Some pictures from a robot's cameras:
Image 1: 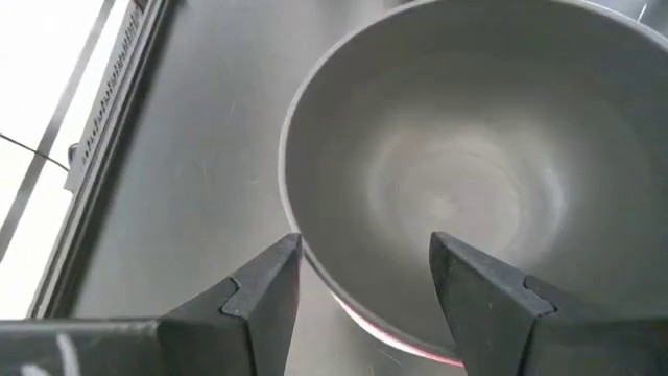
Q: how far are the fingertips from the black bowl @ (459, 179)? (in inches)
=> The fingertips are 4.1 inches from the black bowl @ (459, 179).
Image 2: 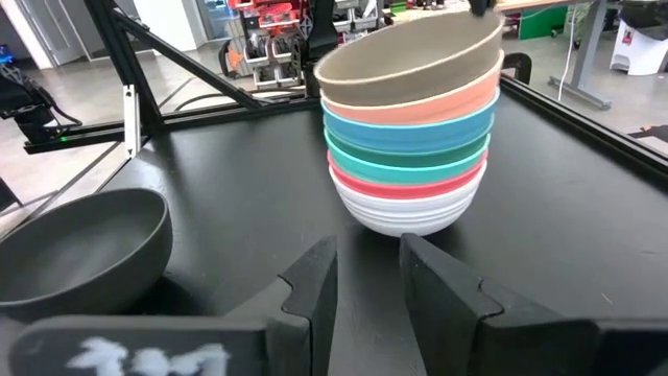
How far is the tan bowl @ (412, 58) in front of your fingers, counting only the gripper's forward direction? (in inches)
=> Around 10.2 inches forward.
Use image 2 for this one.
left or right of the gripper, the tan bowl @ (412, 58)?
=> Confirmed: right.
